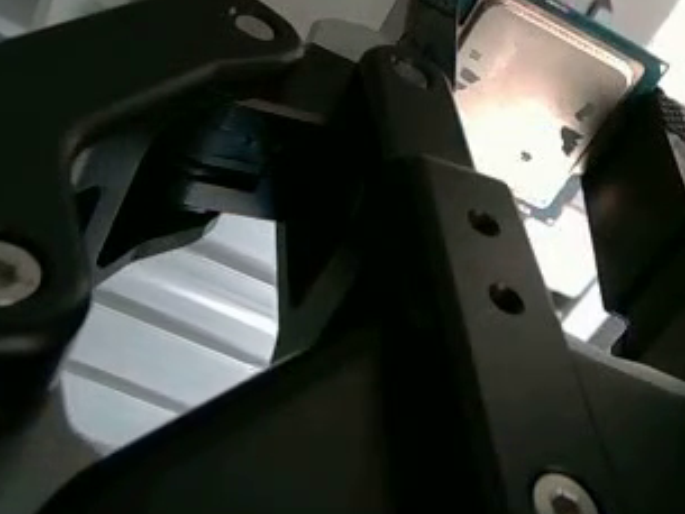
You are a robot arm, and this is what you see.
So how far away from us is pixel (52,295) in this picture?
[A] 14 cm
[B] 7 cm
[B] 7 cm
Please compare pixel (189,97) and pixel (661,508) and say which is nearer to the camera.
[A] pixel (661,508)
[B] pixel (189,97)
[A] pixel (661,508)
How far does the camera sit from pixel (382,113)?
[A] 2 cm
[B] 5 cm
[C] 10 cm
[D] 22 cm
[C] 10 cm
